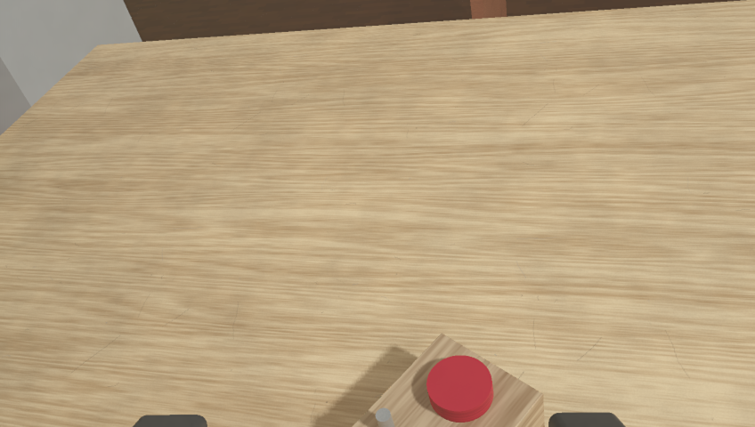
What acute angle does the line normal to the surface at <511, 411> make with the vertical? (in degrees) 0
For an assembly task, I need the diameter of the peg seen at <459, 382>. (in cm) 3.4
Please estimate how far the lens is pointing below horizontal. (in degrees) 40
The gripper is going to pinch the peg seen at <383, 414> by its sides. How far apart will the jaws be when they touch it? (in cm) 0.8
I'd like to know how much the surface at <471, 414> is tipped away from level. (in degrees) 89
